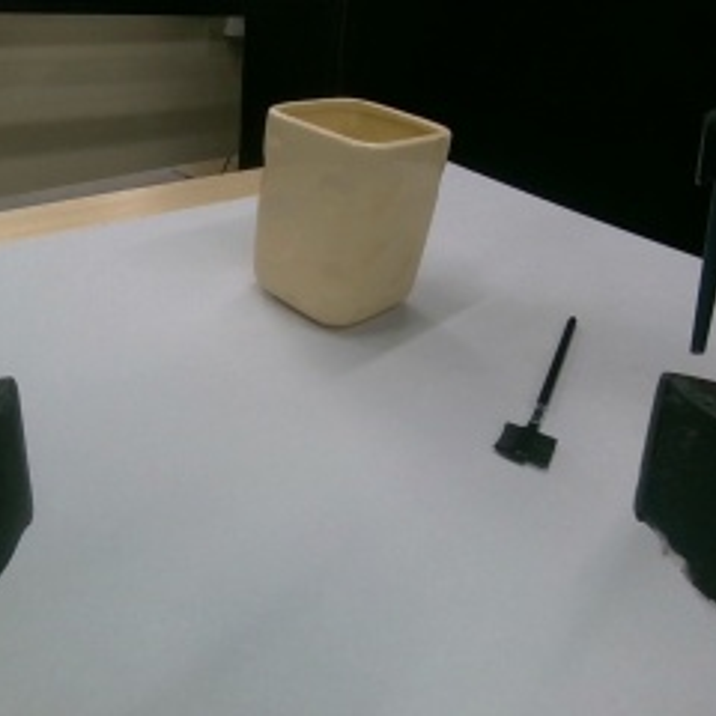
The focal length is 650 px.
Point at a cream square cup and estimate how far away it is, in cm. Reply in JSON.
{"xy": [353, 153], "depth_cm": 31.7}
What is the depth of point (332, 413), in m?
0.316
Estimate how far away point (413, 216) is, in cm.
36.0
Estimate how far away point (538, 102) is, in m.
1.033
